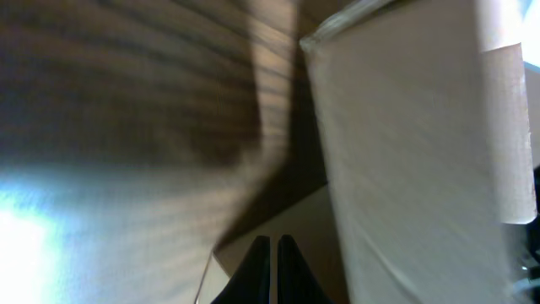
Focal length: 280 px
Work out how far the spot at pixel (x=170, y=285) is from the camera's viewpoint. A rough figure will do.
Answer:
about 0.13 meters
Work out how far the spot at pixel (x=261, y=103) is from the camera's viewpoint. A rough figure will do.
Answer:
about 0.09 meters
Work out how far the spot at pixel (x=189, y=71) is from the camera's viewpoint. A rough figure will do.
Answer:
about 0.06 meters
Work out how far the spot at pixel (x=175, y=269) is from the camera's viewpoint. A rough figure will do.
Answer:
about 0.12 meters
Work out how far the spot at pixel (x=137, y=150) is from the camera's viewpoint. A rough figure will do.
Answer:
about 0.07 meters
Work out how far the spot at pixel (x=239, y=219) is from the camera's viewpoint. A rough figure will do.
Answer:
about 0.14 meters
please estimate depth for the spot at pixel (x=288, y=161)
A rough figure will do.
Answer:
about 0.14 meters
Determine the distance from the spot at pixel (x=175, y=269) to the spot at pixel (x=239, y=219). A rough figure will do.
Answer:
about 0.04 meters
